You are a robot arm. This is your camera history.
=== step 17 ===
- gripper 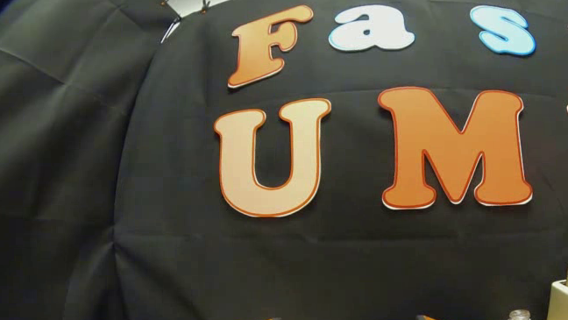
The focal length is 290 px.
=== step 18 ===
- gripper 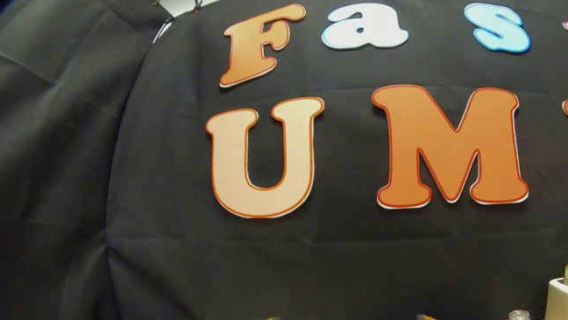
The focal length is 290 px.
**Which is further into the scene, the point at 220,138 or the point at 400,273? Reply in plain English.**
I think the point at 220,138.

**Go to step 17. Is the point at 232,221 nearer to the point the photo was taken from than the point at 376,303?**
no

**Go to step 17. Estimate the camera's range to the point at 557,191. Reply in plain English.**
Maybe 40.2 cm.

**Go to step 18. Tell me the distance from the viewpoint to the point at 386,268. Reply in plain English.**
Looks like 52.9 cm.

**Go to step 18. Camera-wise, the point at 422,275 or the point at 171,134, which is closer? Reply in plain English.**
The point at 422,275 is in front.

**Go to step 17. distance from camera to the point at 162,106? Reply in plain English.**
Estimated at 81.7 cm.

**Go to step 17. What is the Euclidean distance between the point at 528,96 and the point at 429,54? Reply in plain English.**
Just about 27.6 cm.

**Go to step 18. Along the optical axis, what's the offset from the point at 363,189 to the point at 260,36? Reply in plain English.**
Roughly 20.5 cm farther from the camera.

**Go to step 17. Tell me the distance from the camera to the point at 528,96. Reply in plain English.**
I'd say 47.1 cm.

